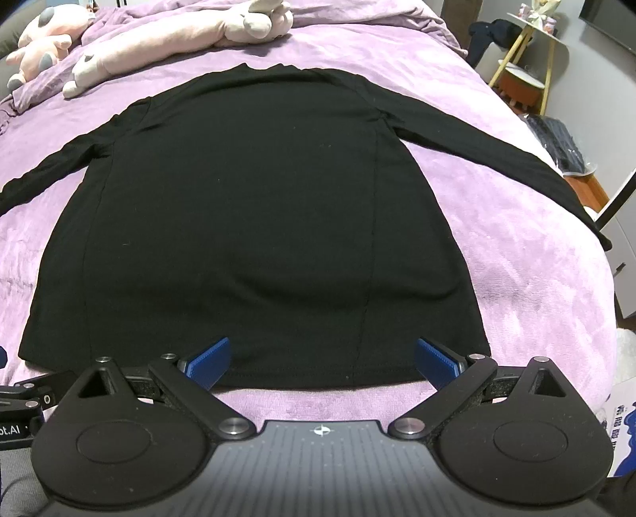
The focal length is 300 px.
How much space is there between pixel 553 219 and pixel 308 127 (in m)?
0.345

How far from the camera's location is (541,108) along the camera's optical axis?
4.762ft

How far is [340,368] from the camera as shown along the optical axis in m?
0.216

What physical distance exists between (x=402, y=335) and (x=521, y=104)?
92.25 inches

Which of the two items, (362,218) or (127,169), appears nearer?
(362,218)

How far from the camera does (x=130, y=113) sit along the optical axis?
15.38 inches

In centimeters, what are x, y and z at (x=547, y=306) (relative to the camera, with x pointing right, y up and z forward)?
(23.0, -3.9, 23.9)

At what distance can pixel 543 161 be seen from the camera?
15.00 inches

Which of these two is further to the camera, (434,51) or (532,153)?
(434,51)

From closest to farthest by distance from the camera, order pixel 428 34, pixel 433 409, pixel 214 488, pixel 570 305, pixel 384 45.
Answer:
pixel 214 488 < pixel 433 409 < pixel 570 305 < pixel 384 45 < pixel 428 34

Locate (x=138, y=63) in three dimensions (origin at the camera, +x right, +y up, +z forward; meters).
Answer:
(-0.483, 0.536, 0.522)

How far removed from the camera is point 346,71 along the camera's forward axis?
0.471 metres

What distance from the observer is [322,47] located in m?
0.563

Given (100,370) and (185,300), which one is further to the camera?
(185,300)

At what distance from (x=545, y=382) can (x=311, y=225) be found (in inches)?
8.93

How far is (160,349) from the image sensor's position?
0.211m

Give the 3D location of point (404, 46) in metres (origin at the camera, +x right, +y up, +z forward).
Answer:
(0.221, 0.597, 0.611)

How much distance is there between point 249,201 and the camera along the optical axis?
28.1cm

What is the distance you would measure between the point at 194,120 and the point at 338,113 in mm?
209

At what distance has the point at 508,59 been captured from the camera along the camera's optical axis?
1.289 meters

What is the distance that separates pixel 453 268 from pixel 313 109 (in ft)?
0.963

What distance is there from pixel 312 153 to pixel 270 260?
0.150 metres

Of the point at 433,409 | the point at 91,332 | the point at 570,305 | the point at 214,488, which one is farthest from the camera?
the point at 570,305
